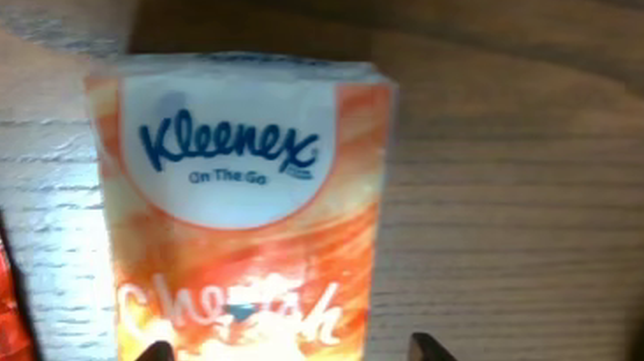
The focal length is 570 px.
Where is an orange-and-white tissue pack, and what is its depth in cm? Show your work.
Pixel: (245, 134)
Opposite edges: (110, 237), (374, 242)
Size in the image = √((374 - 110)² + (242 - 237)²) = 264 px
Physical size ≈ 4.7 cm
Depth = focal length · physical size / size in the image = 570 · 4.7 / 264 = 10.1 cm
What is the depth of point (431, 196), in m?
0.134
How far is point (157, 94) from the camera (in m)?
0.093
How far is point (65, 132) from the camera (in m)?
0.120
